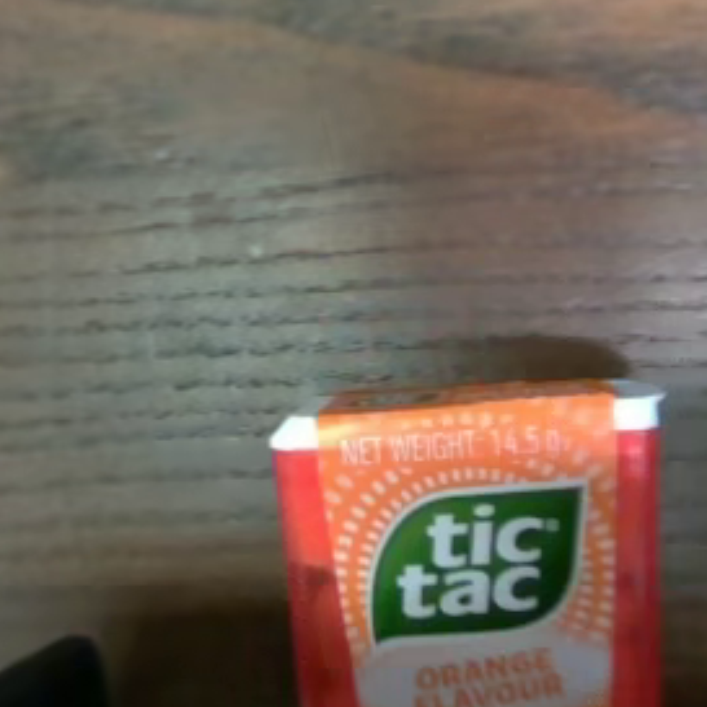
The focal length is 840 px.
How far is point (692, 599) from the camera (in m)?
0.10
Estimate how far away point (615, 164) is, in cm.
9.2
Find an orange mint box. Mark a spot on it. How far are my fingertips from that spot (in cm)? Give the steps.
Where the fingertips would meet: at (468, 701), depth ≈ 9.6 cm
Orange mint box: at (470, 490), depth ≈ 8.0 cm
Forward = object depth - fingertip depth = 8.0 - 9.6 = -1.6 cm
Right of the fingertips ≈ 0.0 cm
Down from the fingertips ≈ -2.6 cm
Straight-line distance = √(forward² + right² + down²) = √((-1.6)² + 0.0² + (-2.6)²) = 3.1 cm
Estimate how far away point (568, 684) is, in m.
0.08
